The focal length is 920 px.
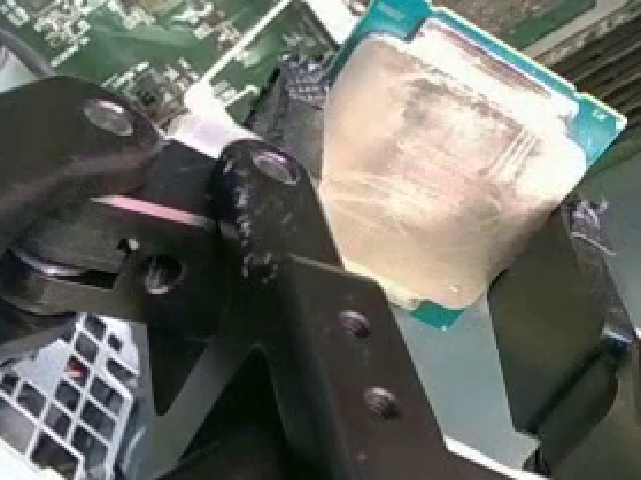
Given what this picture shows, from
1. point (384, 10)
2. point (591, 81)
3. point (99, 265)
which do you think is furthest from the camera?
point (591, 81)

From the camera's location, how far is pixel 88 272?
4.14 inches

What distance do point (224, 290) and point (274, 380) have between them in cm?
2.9

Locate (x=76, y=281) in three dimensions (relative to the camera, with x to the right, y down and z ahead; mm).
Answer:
(-27, 5, 103)

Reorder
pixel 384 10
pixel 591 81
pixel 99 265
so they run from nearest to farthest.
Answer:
pixel 99 265
pixel 384 10
pixel 591 81

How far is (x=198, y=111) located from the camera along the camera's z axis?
26.6 cm

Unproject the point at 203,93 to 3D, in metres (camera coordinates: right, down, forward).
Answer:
(-0.034, -0.043, 0.268)

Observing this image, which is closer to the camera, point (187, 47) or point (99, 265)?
point (99, 265)

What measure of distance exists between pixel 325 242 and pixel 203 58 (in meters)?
0.217

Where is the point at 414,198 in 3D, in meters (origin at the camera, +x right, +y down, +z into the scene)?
(0.015, -0.007, 0.147)

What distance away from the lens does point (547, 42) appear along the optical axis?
29.4 cm

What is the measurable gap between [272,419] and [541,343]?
6.6 cm

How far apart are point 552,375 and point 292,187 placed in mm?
49

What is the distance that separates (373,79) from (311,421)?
0.073 m

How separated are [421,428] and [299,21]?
23.7 cm

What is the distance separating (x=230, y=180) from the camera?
0.111 m

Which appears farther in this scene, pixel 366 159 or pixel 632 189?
pixel 632 189

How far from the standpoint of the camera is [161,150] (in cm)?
11.1

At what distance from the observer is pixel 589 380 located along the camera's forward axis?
4.85 inches

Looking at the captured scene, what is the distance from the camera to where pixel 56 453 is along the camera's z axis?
1.080 feet

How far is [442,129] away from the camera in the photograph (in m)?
0.140

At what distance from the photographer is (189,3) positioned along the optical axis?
0.973 feet

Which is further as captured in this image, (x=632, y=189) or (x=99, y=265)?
(x=632, y=189)
